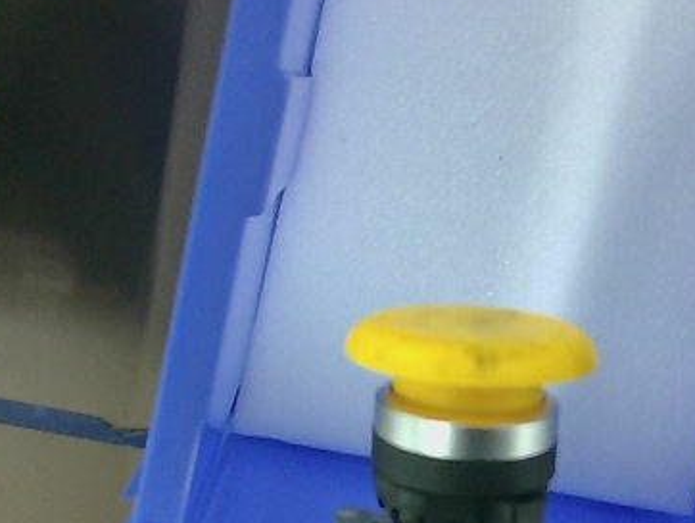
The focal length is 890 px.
nearer the camera, the surface at (248,310) or the surface at (8,118): the surface at (248,310)
depth of the surface at (118,8): 0.319 m
distance from camera to the surface at (590,172): 0.303 m
depth to the surface at (114,104): 0.324 m
lens-to-surface at (189,139) distance: 0.326 m
the surface at (319,441) depth from viewpoint: 0.318 m
